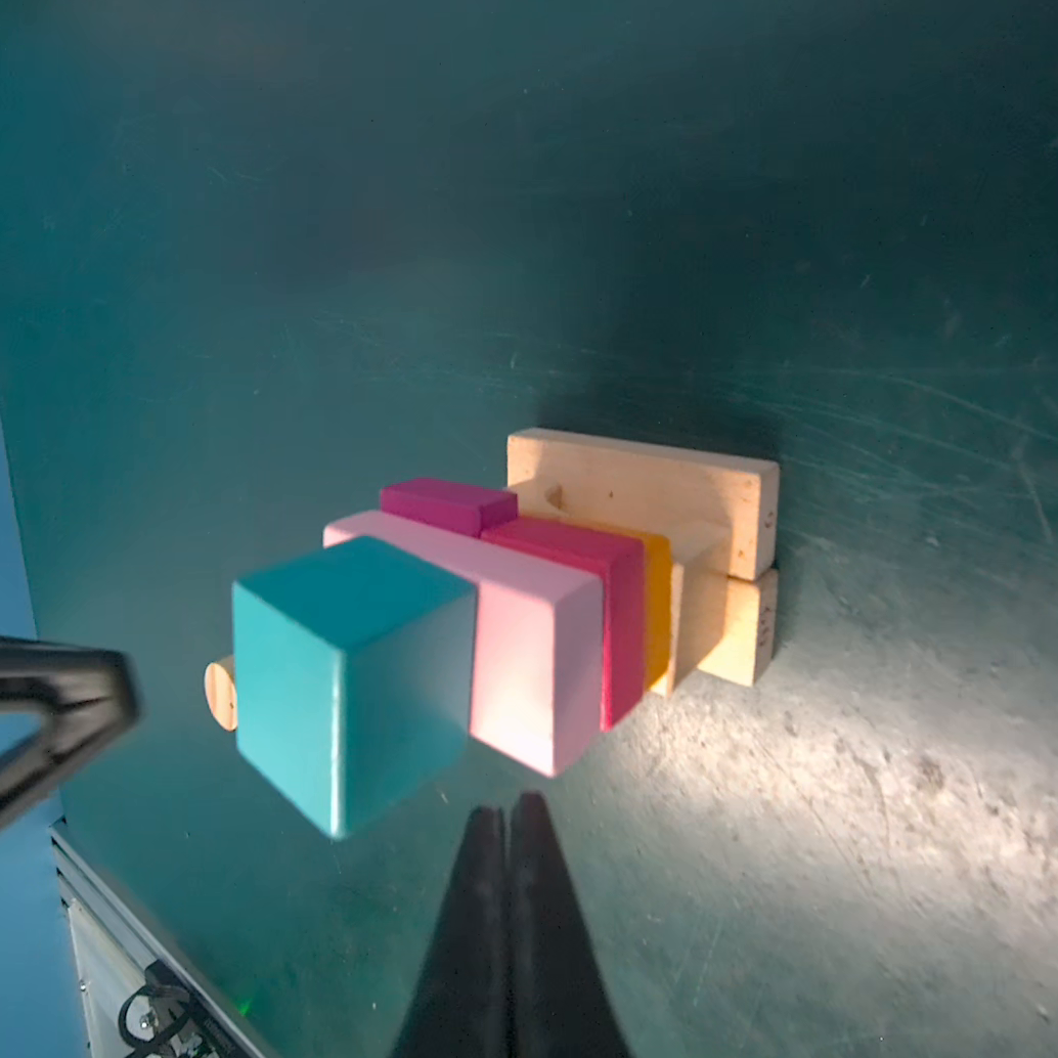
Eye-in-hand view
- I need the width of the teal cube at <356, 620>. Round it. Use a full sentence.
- The teal cube at <356, 620> is roughly 4 cm across.
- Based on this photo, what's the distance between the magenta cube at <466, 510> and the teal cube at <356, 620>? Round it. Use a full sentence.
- The 3D distance between the magenta cube at <466, 510> and the teal cube at <356, 620> comes to 4 cm.
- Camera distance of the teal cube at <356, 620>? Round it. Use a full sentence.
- The scene depth at the teal cube at <356, 620> is 10 cm.
